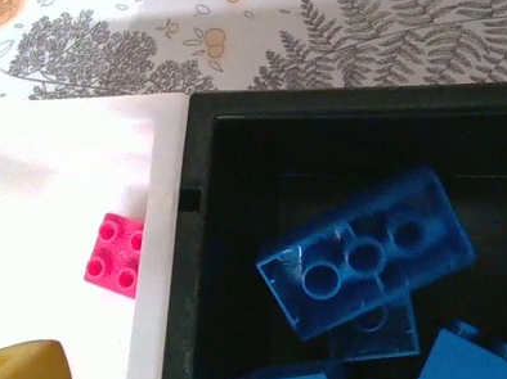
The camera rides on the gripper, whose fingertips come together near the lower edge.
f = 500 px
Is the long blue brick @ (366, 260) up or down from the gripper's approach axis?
In the end effector's frame, the vertical direction toward the long blue brick @ (366, 260) is down.
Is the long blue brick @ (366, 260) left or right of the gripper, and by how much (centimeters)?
For the long blue brick @ (366, 260): 2.5 cm to the right.
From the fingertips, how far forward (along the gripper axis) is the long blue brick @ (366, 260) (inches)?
The long blue brick @ (366, 260): 2.7 in.
